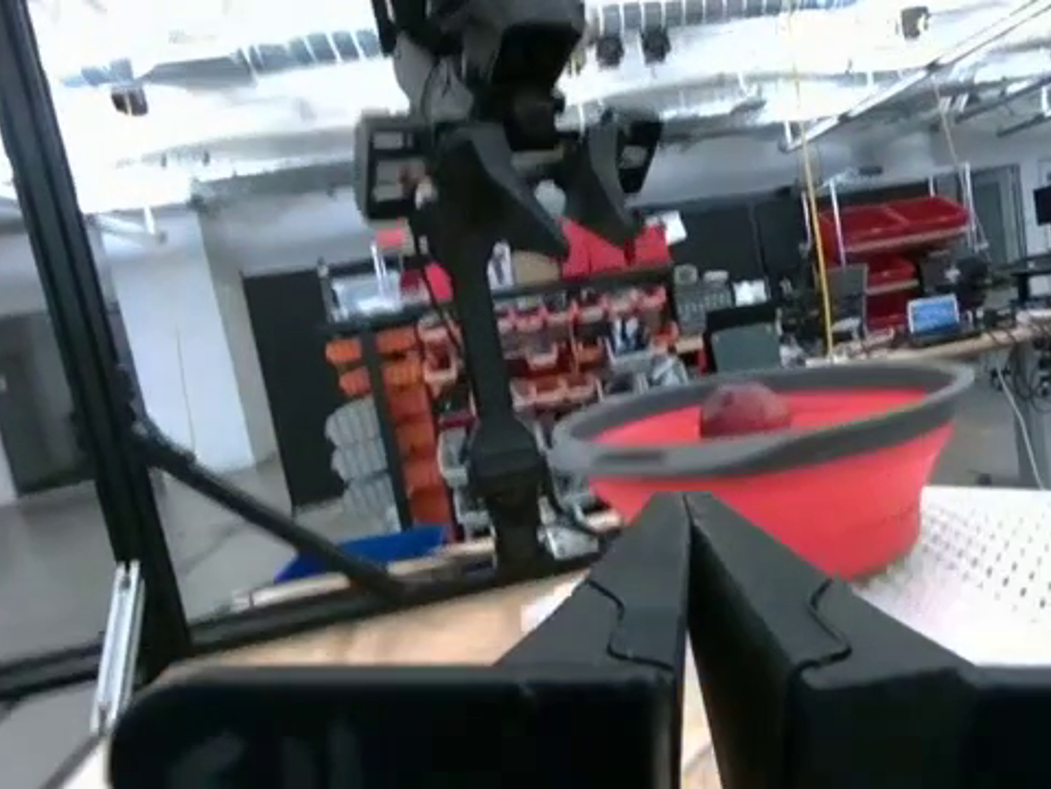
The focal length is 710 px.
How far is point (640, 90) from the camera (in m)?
5.077
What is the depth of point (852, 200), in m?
5.388
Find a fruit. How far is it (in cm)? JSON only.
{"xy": [745, 408], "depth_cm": 36.6}
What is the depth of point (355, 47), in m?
4.696
